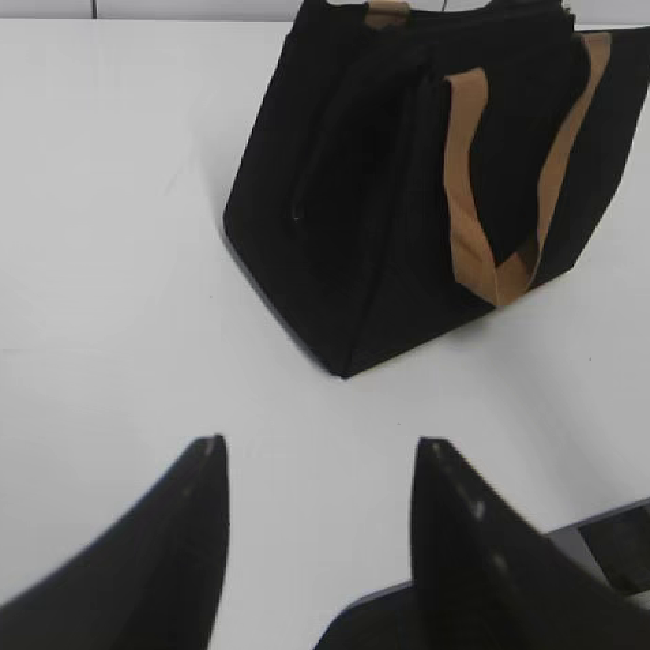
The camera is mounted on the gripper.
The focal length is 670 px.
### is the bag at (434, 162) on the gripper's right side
yep

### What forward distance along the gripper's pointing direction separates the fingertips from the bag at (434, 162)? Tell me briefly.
10 inches more.

